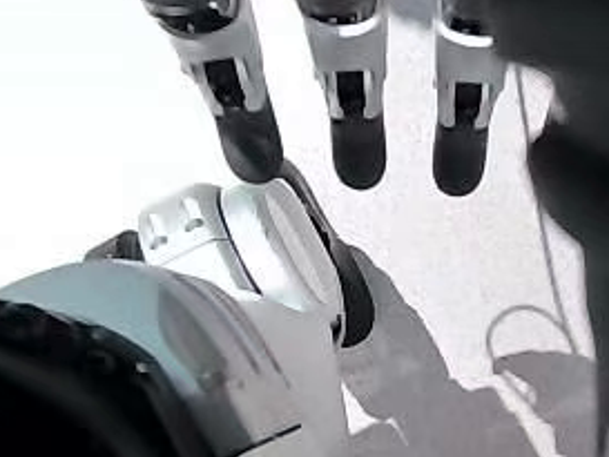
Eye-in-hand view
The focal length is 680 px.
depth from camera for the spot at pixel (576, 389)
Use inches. Looks like 27.6 inches.
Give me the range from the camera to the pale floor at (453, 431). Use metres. It's about 0.709 metres away.
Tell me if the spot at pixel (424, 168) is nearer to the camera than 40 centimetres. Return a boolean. False
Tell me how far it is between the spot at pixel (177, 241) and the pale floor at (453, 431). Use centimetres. approx 54.3 centimetres
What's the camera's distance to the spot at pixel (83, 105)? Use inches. Approximately 27.4 inches.
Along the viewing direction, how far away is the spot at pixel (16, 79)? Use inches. 27.5 inches, roughly.
